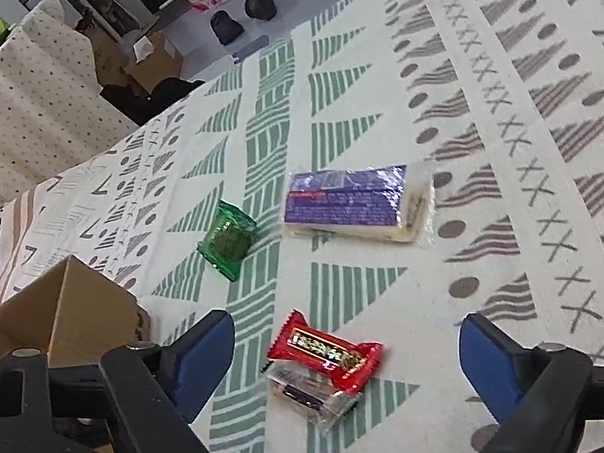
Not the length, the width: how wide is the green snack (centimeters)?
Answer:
~3.6 centimeters.
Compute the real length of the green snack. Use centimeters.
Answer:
~5.1 centimeters.
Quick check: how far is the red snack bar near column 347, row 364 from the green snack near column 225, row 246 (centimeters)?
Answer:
~17.3 centimeters.
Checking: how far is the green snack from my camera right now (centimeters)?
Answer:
~42.0 centimeters.
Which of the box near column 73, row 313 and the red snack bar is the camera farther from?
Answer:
The box.
